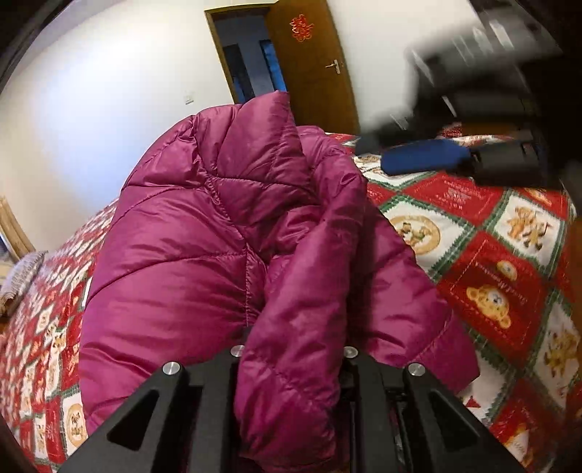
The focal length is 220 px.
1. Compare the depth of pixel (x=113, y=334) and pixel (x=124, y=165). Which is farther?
pixel (x=124, y=165)
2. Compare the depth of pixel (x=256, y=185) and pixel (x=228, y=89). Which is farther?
pixel (x=228, y=89)
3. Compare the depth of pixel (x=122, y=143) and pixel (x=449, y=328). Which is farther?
pixel (x=122, y=143)
